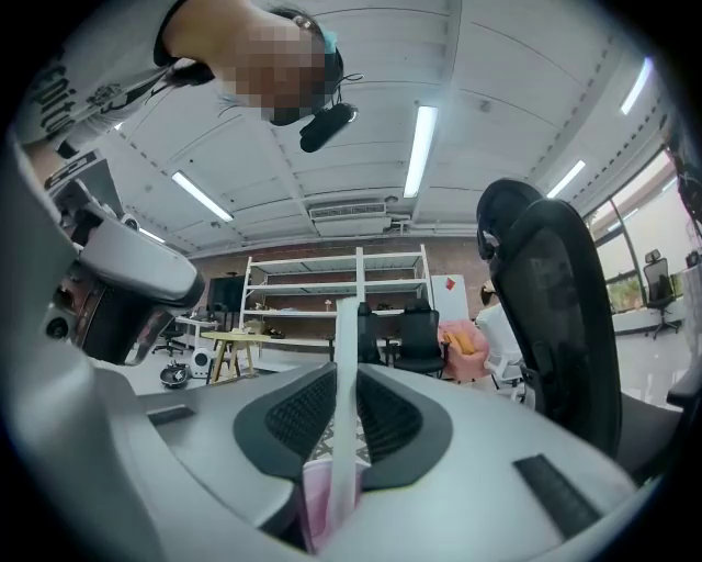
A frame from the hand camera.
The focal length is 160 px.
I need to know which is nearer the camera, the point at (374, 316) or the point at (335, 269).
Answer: the point at (374, 316)
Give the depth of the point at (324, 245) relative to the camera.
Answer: about 3.18 meters
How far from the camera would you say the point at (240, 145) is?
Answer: about 1.45 meters
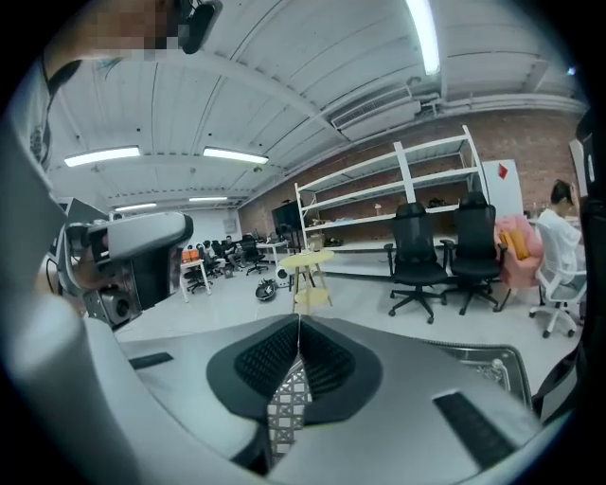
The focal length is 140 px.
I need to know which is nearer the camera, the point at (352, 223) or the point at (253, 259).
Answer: the point at (352, 223)
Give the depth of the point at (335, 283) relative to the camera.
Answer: about 2.20 meters
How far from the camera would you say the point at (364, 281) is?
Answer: about 2.04 meters
